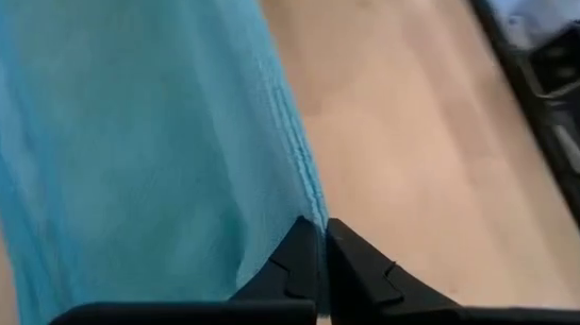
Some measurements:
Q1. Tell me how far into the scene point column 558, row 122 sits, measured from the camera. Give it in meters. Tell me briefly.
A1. About 0.277 meters.

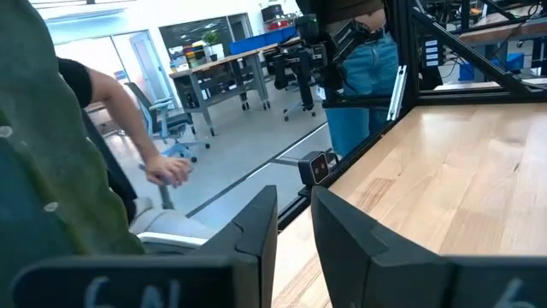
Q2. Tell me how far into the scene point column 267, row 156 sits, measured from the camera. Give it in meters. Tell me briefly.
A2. About 2.781 meters.

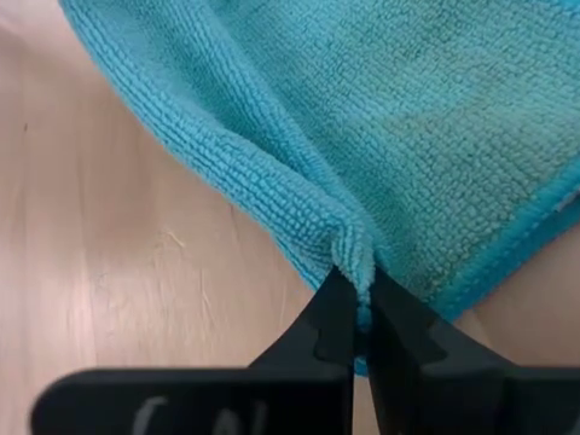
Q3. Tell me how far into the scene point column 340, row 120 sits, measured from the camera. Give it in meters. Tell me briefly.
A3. About 0.127 meters.

